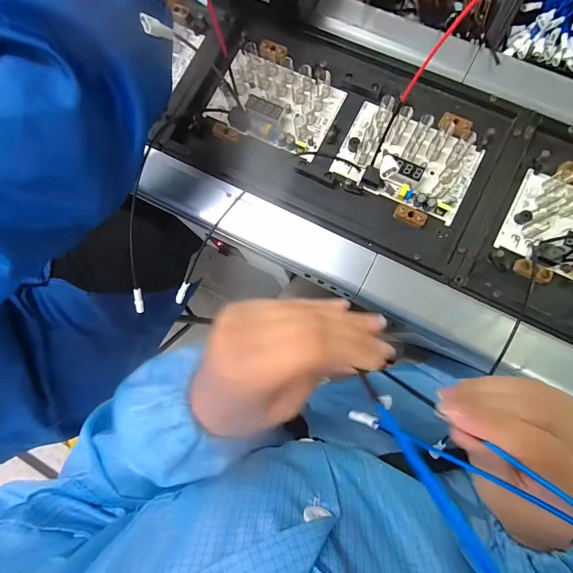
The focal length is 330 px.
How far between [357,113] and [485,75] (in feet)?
0.444

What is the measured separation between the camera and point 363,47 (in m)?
0.380

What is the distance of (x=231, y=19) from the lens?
382 millimetres

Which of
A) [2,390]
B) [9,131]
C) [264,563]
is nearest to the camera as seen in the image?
[264,563]

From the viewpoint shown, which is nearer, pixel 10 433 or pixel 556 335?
pixel 556 335

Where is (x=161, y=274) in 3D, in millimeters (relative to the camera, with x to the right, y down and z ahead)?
(-232, -21, 619)

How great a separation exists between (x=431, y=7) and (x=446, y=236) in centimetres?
32.0

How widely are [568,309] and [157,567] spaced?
38.8cm

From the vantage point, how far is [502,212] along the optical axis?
33.7cm

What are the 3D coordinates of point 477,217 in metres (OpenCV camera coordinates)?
(0.190, -0.068, 0.332)

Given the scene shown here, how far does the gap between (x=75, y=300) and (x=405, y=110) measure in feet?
1.708

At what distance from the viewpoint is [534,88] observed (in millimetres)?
336

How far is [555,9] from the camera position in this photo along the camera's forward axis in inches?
14.26

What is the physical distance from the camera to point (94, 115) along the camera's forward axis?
234 mm

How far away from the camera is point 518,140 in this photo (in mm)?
337

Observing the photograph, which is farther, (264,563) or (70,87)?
(70,87)

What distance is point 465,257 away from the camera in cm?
32.5

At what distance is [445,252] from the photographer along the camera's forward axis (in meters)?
0.333

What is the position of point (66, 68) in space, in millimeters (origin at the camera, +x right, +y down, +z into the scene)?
(-139, -138, 212)

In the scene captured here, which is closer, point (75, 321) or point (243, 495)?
point (243, 495)

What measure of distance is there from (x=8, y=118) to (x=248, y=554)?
0.289 m

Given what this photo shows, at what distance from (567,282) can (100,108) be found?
16.88 inches

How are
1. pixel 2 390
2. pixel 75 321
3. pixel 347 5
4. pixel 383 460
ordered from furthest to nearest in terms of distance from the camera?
pixel 75 321, pixel 2 390, pixel 347 5, pixel 383 460
